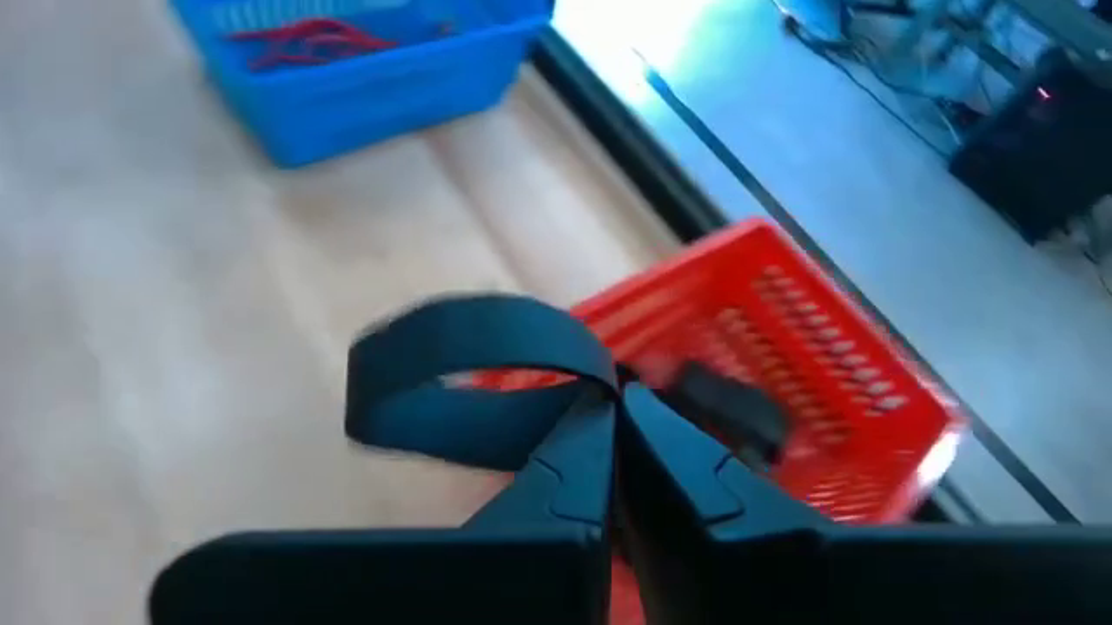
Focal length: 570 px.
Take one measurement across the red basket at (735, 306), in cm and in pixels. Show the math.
Real size ≈ 11.7 cm
Opposite edges: (661, 264), (931, 485)
Size in the image = √((931 − 661)² + (485 − 264)²) = 349 px
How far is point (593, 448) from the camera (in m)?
0.075
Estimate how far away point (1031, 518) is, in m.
1.423
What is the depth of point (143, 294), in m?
0.203
